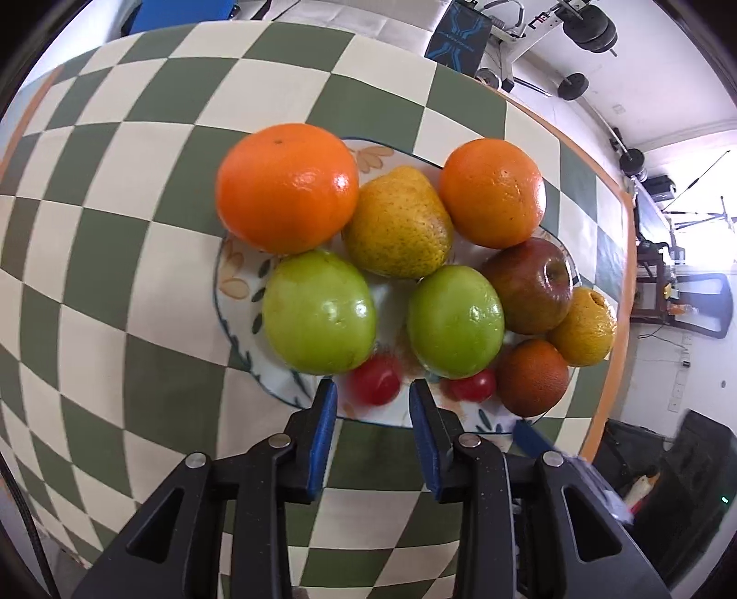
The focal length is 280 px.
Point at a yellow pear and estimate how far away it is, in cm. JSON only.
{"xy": [399, 223], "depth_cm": 11.7}
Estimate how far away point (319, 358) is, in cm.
11.8
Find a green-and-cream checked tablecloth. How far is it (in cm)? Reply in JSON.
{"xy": [138, 285], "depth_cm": 13.5}
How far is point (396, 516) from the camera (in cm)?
19.1
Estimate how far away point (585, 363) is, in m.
0.156
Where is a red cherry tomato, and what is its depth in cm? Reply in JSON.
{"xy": [375, 380], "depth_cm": 14.4}
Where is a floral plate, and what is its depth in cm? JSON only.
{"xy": [235, 281], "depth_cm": 13.2}
